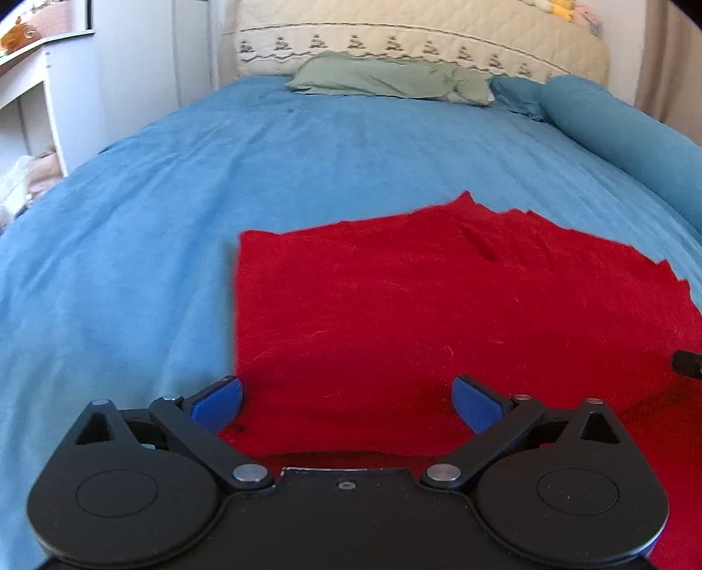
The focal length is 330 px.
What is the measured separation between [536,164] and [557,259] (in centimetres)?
34.3

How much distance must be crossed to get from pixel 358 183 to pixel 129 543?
33.9cm

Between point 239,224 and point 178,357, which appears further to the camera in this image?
point 239,224

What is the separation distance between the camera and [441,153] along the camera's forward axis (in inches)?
16.99

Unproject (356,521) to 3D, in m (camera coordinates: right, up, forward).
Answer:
(0.001, -0.038, 0.048)

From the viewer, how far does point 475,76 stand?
2.735 ft

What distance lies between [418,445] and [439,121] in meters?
0.67

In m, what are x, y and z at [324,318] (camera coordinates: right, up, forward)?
(-0.014, -0.007, 0.167)

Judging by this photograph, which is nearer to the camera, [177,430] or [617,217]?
[177,430]

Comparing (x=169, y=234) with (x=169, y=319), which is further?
(x=169, y=234)

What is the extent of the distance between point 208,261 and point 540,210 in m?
0.35

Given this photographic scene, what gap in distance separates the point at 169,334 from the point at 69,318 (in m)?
0.10

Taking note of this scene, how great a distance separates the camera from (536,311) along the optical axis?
18.0cm

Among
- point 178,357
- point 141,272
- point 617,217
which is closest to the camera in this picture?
point 178,357

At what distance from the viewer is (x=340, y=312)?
0.562 ft

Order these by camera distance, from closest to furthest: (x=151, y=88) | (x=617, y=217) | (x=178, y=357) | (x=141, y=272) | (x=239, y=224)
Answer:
1. (x=178, y=357)
2. (x=141, y=272)
3. (x=239, y=224)
4. (x=617, y=217)
5. (x=151, y=88)

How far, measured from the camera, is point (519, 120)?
754mm

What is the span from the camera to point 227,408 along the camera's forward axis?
11.8 cm

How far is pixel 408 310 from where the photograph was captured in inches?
6.90

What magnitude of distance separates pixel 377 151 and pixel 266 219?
0.23m

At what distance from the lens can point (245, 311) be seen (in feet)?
0.57

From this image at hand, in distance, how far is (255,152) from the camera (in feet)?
1.29

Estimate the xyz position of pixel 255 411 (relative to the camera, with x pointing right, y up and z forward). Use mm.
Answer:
(-41, -45, 132)
